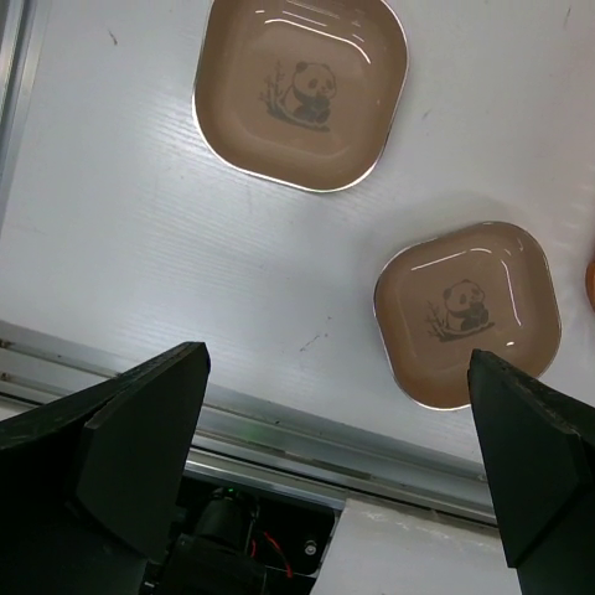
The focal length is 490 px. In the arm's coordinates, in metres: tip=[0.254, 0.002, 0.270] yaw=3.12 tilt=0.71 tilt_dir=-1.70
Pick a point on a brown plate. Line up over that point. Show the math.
Brown plate: at (300, 77)
Where the gripper would land: (320, 266)
Offset right in the picture ≈ -0.015 m
Offset up in the picture ≈ 0.147 m
Picture right, in the arm's axes = (cos(yaw), sin(yaw)) = (cos(3.12), sin(3.12)) = (-1.000, 0.022)
Picture up, in the arm's axes = (-sin(yaw), cos(yaw)) = (-0.022, -1.000)
Move = offset right × picture right + offset up × picture up = -0.015 × (-1.000, 0.022) + 0.147 × (-0.022, -1.000) = (0.012, -0.147) m
New position = tip + move = (0.254, 0.002) + (0.012, -0.147) = (0.266, -0.145) m
Length of the move = √(0.012² + (-0.147)²) = 0.147 m
Lined up before moving (within 0.02 m)? 0.147 ≥ 0.02, so no
